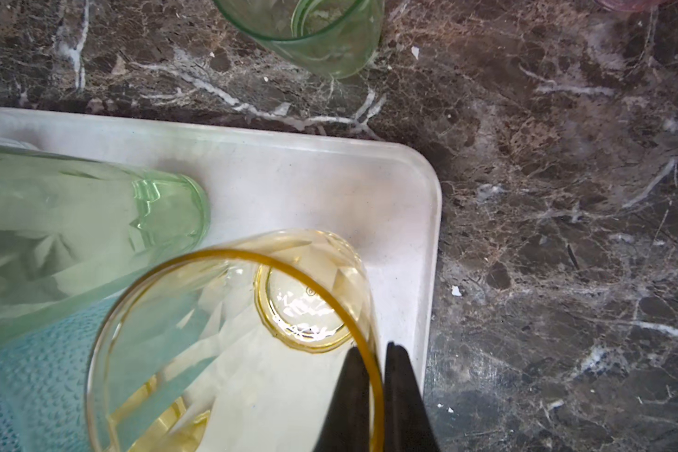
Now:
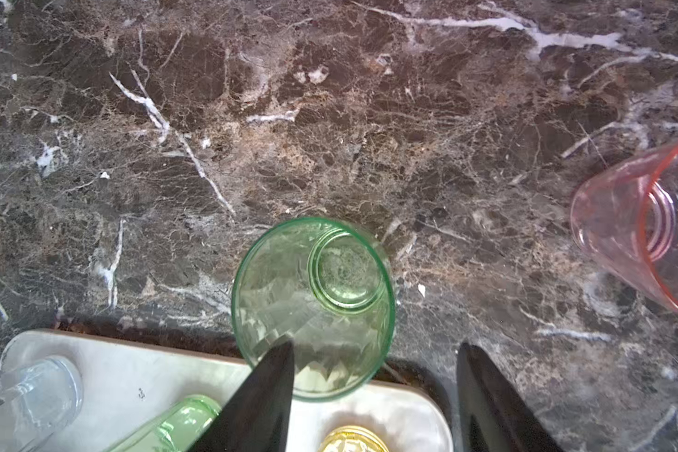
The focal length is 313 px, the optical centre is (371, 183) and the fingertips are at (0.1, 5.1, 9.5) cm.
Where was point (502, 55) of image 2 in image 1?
out of view
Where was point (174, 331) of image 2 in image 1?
[147, 111]
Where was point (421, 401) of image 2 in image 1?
[411, 154]
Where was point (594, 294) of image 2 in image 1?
[600, 47]
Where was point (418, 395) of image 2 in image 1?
[408, 150]
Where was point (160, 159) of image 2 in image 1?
out of view
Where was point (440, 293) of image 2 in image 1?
[435, 55]
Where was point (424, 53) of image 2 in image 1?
out of view
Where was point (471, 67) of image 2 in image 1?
out of view
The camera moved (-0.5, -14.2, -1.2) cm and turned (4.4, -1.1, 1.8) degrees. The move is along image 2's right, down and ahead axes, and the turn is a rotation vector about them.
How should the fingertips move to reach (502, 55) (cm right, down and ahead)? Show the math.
Same point in image 1: out of view, so can't triangulate
Depth by eye ≈ 23.0 cm
Right of the camera ≈ 9.6 cm
Down from the camera ≈ -8.8 cm
Offset = (right, down, depth) - fingertips = (9.6, -8.8, 23.0) - (0.1, 5.1, 9.5) = (9.5, -13.9, 13.5) cm
Between the fingers? no
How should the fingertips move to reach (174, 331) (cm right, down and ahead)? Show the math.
Same point in image 1: (147, 111)
Lens distortion: small, but non-square pixels can throw off triangulation
Depth by eye ≈ 26.0 cm
Right of the camera ≈ -16.5 cm
Down from the camera ≈ 11.5 cm
Offset = (right, down, depth) - fingertips = (-16.5, 11.5, 26.0) - (0.1, 5.1, 9.5) = (-16.6, 6.4, 16.5) cm
Between the fingers? no
